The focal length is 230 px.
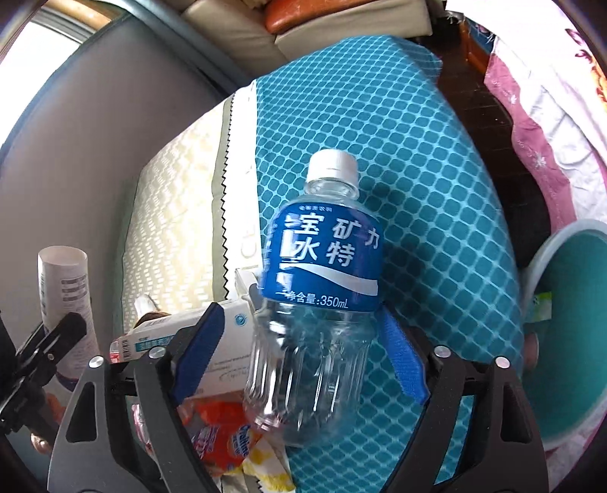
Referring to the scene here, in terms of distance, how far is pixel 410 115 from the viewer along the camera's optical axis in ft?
0.496

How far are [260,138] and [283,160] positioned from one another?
0.157 feet

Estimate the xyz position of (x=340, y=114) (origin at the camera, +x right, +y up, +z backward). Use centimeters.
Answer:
(3.7, 11.7, -18.4)

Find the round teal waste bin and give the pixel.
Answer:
(569, 303)

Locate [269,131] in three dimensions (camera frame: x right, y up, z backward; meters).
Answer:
(-0.032, 0.118, -0.223)

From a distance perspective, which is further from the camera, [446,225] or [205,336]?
[446,225]

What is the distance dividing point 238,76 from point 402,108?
919 millimetres

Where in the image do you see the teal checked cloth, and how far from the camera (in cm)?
(417, 171), 14.2 cm

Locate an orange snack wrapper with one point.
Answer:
[220, 432]

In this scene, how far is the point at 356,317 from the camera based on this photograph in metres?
0.099

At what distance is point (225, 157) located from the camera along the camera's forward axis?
0.821 feet

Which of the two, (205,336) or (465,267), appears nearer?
(205,336)

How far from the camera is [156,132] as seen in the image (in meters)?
0.609

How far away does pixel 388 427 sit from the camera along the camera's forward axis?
10.9 cm

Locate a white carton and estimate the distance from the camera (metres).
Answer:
(230, 346), 0.148 metres

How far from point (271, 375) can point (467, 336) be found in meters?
0.112

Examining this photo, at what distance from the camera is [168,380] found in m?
0.061

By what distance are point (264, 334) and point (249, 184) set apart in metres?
0.156

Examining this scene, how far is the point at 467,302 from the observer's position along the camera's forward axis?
0.109m

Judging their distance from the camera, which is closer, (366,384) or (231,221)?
(366,384)

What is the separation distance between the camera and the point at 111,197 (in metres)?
0.462
